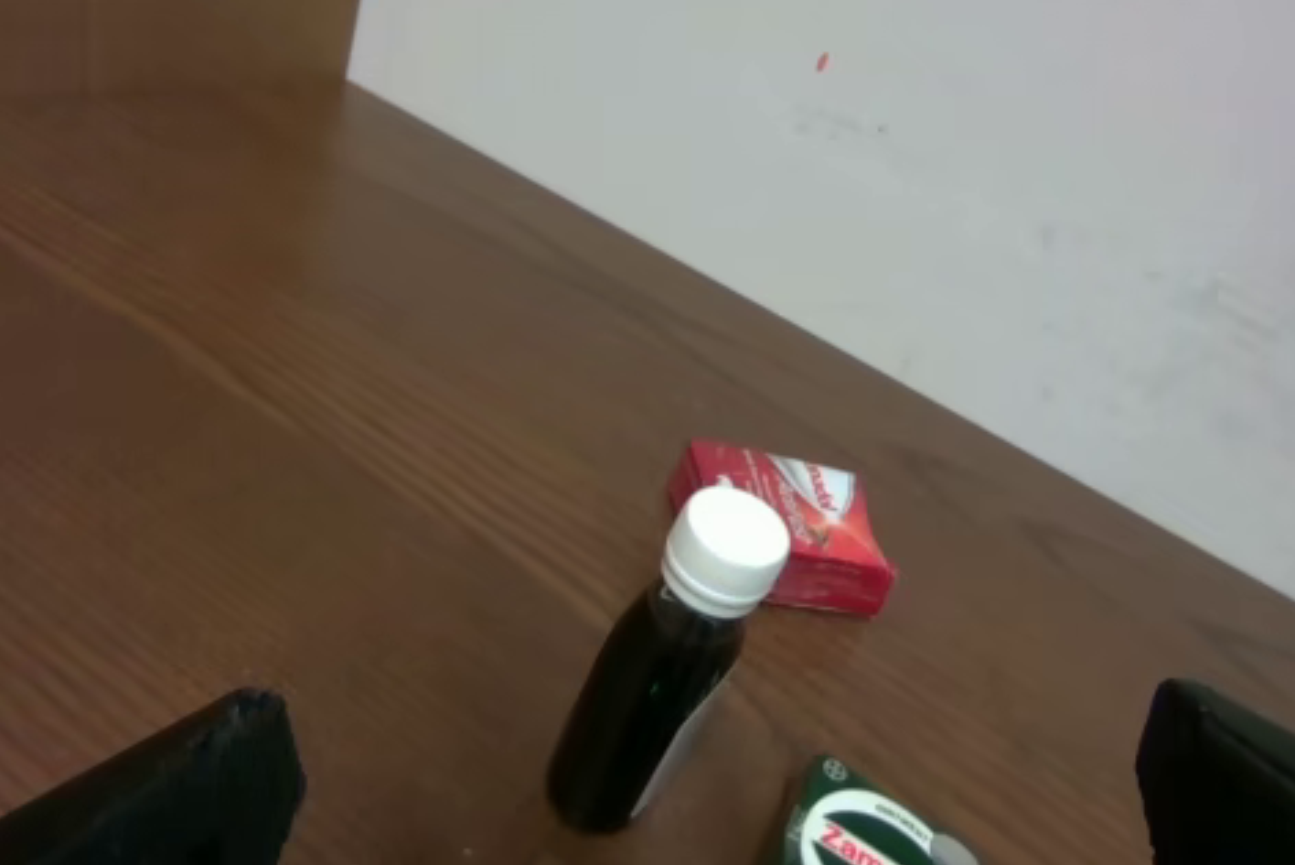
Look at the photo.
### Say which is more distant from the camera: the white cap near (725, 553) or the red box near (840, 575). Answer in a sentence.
Looking at the white cap near (725, 553) and the red box near (840, 575), the one further back is the red box.

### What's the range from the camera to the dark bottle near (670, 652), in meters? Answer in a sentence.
Measured from the camera, the dark bottle near (670, 652) is 0.23 m away.

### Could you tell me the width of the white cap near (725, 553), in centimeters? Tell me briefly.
In reality, the white cap near (725, 553) is 3 cm wide.

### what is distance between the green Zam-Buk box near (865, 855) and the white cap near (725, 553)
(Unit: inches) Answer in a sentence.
From the green Zam-Buk box near (865, 855) to the white cap near (725, 553) it is 5 in.

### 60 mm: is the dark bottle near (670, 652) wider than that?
nope

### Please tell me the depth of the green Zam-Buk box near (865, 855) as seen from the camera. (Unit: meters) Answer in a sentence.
From where the picture was taken, the green Zam-Buk box near (865, 855) is about 0.26 m away.

